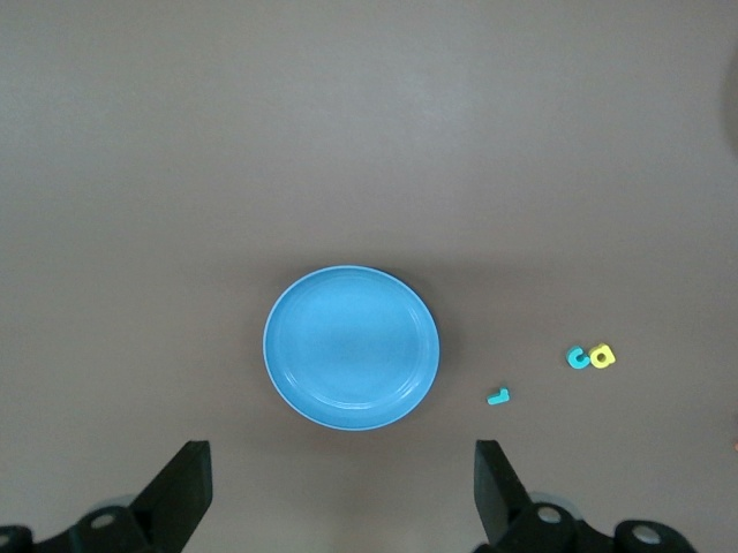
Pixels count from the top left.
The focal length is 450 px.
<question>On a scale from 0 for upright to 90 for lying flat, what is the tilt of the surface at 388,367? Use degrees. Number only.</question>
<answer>87</answer>
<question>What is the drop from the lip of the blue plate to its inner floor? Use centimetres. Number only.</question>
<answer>2.1</answer>
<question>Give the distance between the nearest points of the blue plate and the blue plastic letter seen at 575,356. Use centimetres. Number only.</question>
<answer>14.6</answer>
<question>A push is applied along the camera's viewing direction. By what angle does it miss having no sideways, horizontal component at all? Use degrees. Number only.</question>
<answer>13</answer>
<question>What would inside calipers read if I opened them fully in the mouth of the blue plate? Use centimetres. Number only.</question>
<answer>18.6</answer>
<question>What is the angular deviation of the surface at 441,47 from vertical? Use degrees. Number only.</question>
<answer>90</answer>
